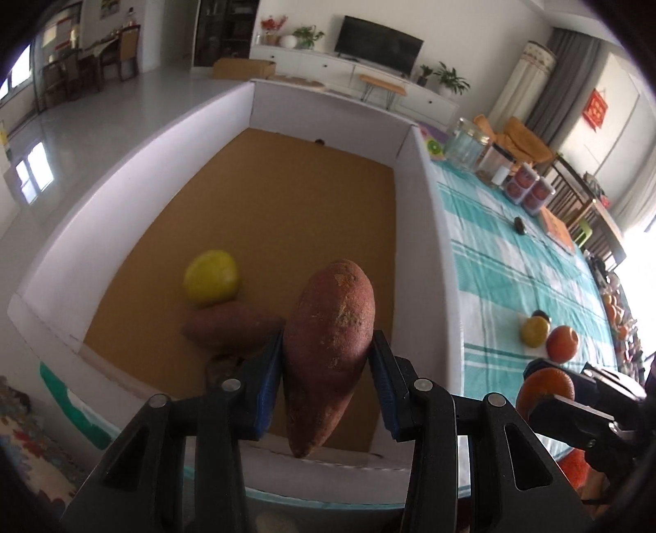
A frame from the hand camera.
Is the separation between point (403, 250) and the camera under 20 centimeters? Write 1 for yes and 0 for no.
0
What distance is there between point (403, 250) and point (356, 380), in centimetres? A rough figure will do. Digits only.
21
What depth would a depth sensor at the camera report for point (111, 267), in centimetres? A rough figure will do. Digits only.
18
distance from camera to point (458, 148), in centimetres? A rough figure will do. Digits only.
51
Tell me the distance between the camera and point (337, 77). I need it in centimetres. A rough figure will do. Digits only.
212
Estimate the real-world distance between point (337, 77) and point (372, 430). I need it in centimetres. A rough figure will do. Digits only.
294
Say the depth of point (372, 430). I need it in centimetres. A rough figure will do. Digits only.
18
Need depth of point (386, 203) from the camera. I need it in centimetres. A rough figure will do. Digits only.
36
